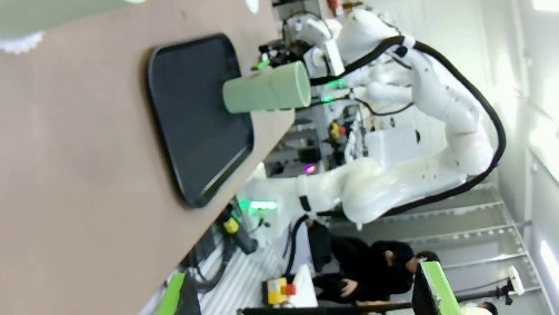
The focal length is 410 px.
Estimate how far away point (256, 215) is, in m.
1.160
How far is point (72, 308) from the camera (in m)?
0.366
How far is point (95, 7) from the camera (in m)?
0.292
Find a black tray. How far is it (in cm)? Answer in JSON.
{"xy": [206, 140], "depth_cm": 71.3}
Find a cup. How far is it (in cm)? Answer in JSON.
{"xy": [282, 88], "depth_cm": 75.1}
